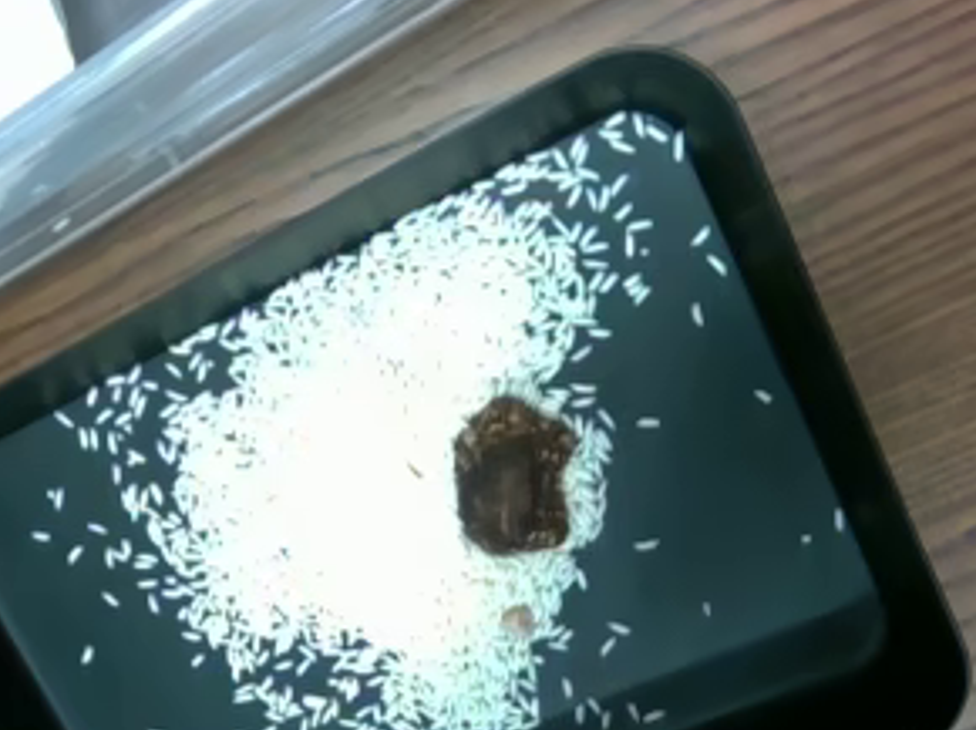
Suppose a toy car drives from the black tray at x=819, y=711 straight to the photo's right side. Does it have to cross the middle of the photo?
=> No
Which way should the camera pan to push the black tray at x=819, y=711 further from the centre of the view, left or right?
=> Left
